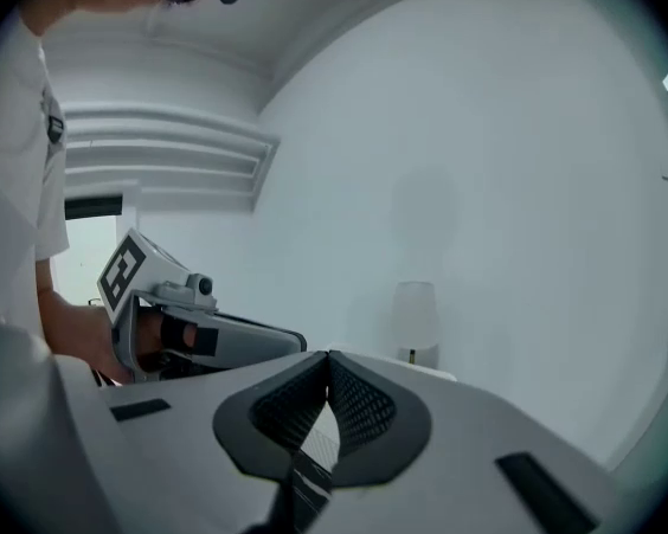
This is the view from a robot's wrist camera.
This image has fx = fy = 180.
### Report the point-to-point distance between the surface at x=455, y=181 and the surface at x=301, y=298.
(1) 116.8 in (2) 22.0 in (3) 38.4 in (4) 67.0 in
3

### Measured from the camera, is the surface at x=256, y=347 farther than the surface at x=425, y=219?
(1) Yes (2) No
2

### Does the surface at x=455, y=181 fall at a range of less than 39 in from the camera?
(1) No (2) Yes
2

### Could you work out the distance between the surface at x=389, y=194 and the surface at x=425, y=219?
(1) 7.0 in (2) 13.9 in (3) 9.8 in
1

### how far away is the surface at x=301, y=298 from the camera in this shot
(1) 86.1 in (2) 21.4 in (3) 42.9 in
3

